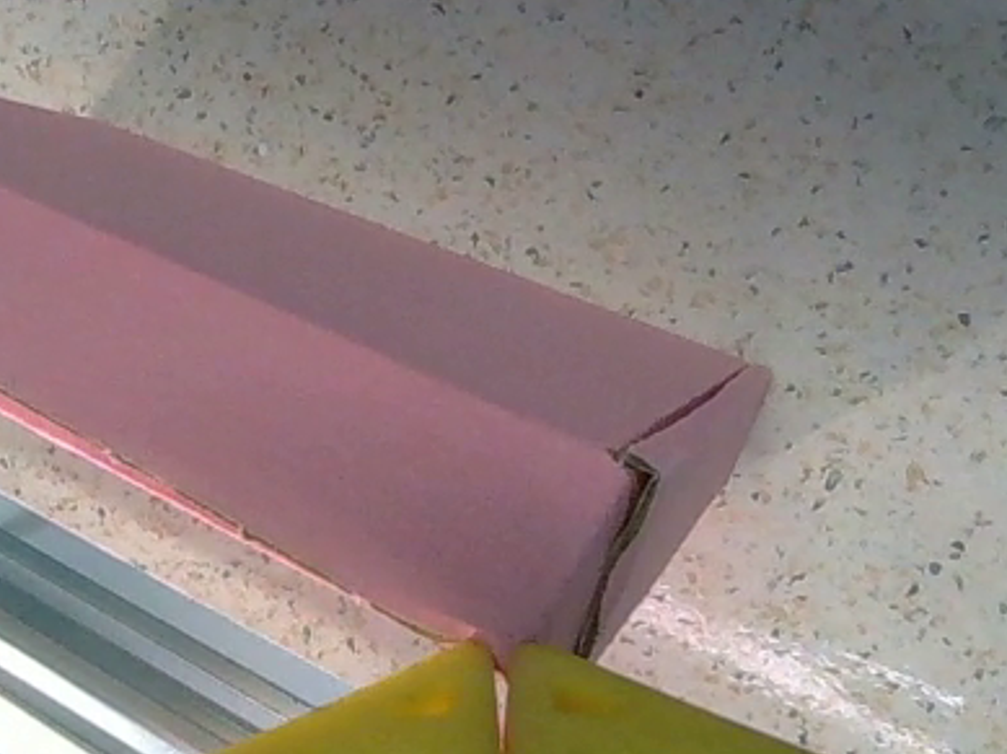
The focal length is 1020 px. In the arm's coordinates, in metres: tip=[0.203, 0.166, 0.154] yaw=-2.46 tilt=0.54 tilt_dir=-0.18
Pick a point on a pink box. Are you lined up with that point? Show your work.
Pink box: pixel (487, 454)
Spot straight below the gripper: (572, 623)
Error right in the image ≈ -0.006 m
Error up in the image ≈ 0.021 m
Image right, in the arm's axes = (cos(yaw), sin(yaw)) = (cos(-2.46), sin(-2.46)) = (-0.777, -0.630)
Image up, in the arm's axes = (-sin(yaw), cos(yaw)) = (0.630, -0.777)
Move = error right × image right + error up × image up = -0.006 × (-0.777, -0.630) + 0.021 × (0.630, -0.777) = (0.018, -0.013) m
New position = tip + move = (0.203, 0.166) + (0.018, -0.013) = (0.221, 0.153) m
Distance to move = √(0.018² + (-0.013)²) = 0.022 m
Lined up (within 0.02 m)? 0.022 ≥ 0.02, so no
